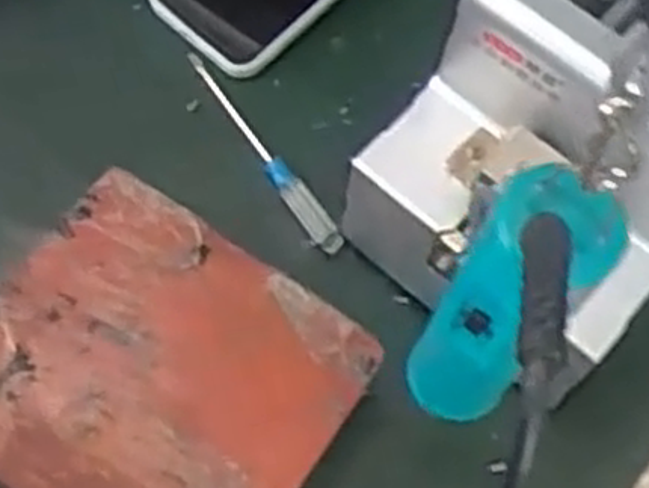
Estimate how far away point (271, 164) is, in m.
0.532
